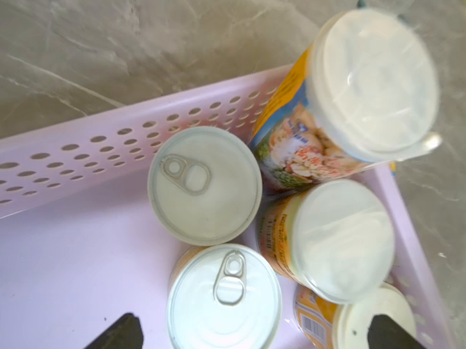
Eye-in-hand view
Which one's closer to the fingers, the tall multicoloured jar at (371, 82) or the lavender basket at (17, 183)? the tall multicoloured jar
